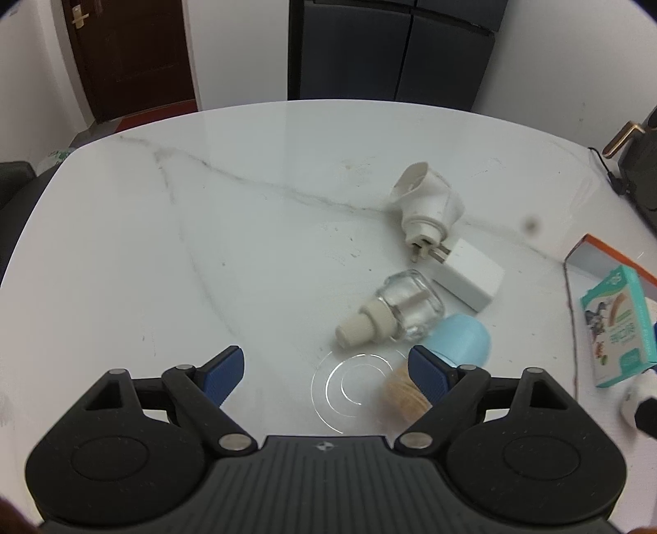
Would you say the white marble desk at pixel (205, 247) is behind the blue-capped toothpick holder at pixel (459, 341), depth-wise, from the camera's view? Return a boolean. True
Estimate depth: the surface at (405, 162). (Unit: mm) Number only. 328
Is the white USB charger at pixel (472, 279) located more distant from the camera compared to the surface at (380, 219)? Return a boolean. False
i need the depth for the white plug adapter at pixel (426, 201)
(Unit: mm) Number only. 233
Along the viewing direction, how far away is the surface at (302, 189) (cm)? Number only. 28.9
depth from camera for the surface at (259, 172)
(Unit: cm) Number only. 29.9
